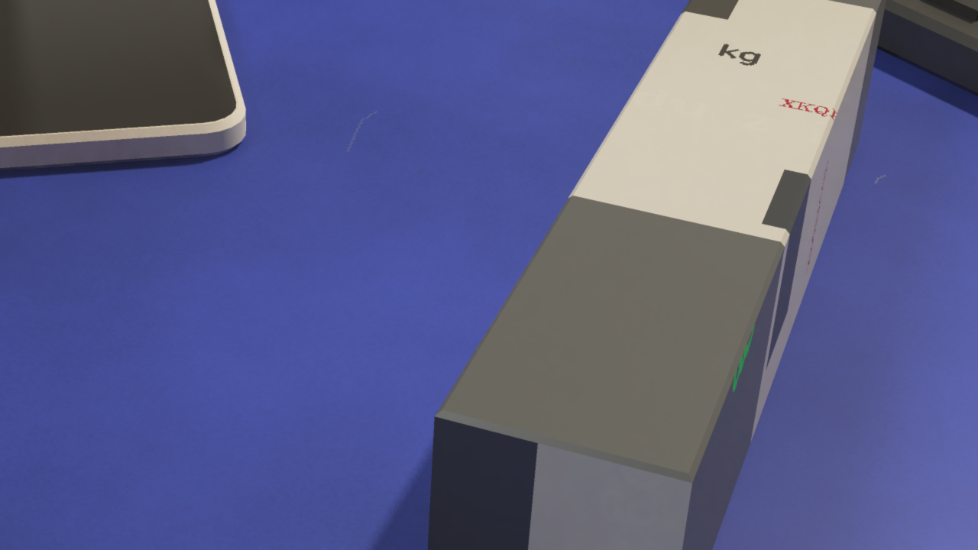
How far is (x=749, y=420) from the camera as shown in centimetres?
30.8

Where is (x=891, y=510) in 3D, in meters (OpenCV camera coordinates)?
(0.069, 0.040, 0.308)

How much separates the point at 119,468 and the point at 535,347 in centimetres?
8.2

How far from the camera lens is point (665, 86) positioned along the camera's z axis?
34.1 centimetres

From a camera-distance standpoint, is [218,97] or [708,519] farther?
[218,97]

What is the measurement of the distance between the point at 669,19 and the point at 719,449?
0.715 feet

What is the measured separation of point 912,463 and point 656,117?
77 millimetres

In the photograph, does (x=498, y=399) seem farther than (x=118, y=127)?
No

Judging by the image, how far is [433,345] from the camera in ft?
1.117

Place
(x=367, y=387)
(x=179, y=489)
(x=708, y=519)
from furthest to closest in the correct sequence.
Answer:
(x=367, y=387)
(x=179, y=489)
(x=708, y=519)

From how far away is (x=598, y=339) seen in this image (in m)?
0.271

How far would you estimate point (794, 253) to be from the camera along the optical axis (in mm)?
318

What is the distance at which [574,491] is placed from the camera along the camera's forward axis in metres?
0.253

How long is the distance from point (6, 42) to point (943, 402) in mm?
225

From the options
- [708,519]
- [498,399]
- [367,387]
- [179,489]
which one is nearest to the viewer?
[498,399]

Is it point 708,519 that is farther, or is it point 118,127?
point 118,127

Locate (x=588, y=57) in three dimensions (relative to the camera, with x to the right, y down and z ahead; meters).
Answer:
(0.025, -0.054, 0.446)

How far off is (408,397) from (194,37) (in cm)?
13.7

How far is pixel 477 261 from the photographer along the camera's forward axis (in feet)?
1.200

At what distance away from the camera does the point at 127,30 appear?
1.396ft

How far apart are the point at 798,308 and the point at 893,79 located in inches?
4.45

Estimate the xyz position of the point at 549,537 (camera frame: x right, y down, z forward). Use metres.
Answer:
(0.009, 0.038, 0.259)

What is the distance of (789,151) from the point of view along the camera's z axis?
323 millimetres
